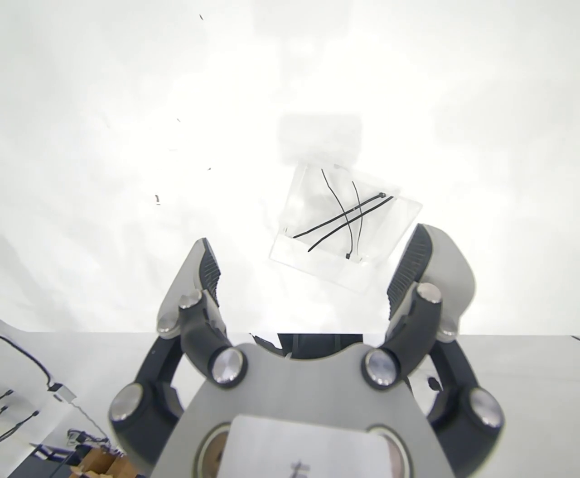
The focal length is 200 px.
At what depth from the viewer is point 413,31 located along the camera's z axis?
133 mm

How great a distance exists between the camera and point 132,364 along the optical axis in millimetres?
1743

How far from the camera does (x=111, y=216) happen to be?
0.791ft

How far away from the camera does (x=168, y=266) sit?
262 millimetres

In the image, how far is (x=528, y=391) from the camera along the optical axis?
3.706 ft

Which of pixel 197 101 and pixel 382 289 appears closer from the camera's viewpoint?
pixel 197 101

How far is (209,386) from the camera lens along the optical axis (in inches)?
2.13

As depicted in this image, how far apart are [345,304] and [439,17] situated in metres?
0.26

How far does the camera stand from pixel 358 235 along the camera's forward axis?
0.661 feet

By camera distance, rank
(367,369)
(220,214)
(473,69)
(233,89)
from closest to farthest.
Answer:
1. (367,369)
2. (473,69)
3. (233,89)
4. (220,214)

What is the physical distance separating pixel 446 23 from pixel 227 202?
21.6 cm

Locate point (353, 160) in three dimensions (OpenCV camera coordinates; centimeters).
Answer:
(3.9, -5.4, 17.2)

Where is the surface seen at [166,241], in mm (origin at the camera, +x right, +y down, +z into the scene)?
(-172, 22, 245)

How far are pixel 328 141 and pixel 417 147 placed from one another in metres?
0.07

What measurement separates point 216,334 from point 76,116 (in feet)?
0.88

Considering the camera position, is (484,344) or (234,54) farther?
(484,344)

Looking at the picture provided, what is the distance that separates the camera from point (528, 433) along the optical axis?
1.28 meters
